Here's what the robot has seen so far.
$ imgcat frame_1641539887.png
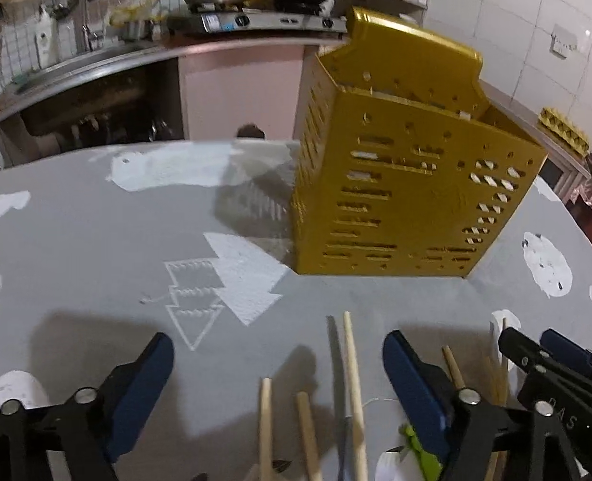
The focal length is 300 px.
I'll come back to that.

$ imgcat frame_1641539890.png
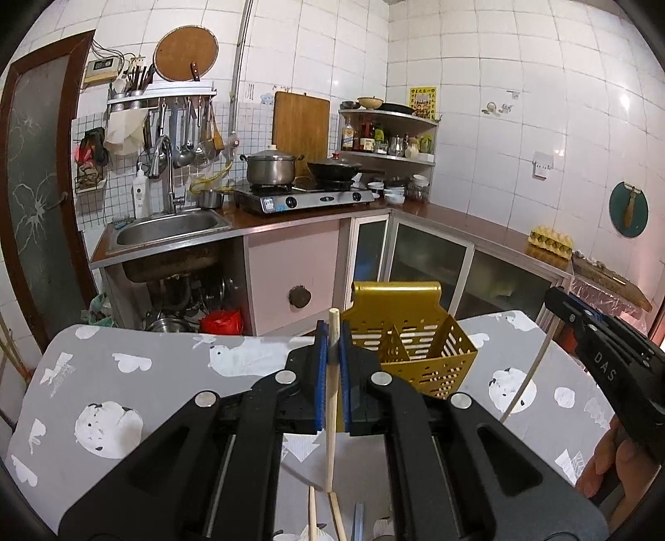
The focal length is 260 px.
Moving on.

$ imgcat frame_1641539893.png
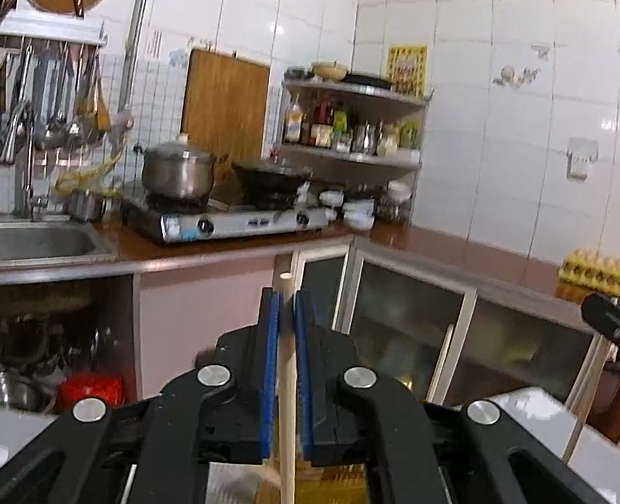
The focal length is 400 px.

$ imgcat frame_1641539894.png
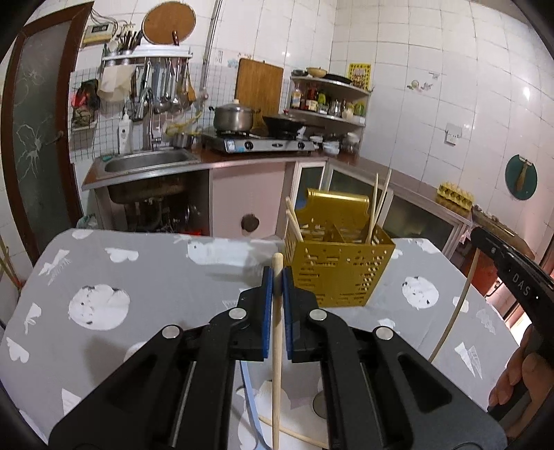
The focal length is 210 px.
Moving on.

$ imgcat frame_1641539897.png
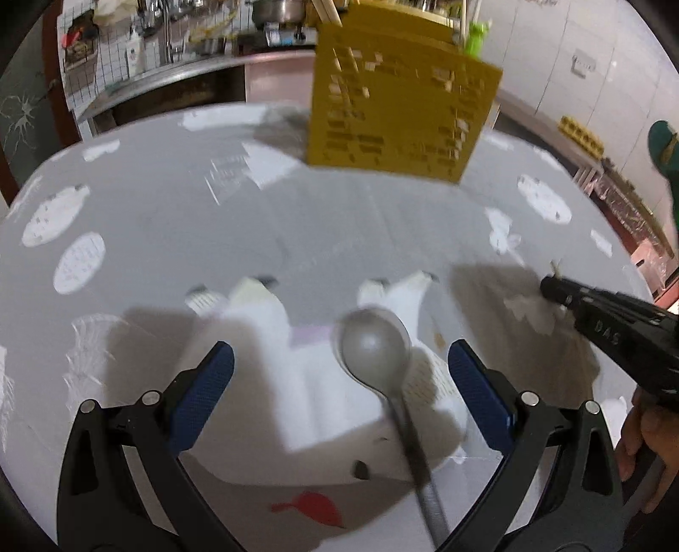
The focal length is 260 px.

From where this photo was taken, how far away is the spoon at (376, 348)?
0.126 m.

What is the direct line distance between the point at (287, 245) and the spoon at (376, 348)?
0.083 m.

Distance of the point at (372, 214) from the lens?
0.189 m.

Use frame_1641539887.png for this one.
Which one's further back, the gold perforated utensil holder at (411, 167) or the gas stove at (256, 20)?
The gas stove.

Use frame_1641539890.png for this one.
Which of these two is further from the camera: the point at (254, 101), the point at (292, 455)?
The point at (254, 101).

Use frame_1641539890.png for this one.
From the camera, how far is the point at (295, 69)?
1.311 m.

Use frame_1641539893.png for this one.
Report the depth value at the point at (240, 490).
0.365 m.

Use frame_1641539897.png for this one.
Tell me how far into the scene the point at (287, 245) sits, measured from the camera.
0.163 m.

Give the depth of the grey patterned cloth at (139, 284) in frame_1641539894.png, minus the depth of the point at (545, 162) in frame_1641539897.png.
-0.064 m.

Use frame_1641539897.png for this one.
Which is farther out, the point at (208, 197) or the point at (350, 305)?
The point at (208, 197).

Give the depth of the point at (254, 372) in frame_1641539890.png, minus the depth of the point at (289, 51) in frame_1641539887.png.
-0.664 m.

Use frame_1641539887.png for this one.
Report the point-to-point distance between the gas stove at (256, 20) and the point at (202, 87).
0.320 m.

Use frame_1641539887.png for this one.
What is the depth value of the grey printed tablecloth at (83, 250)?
0.184 m.

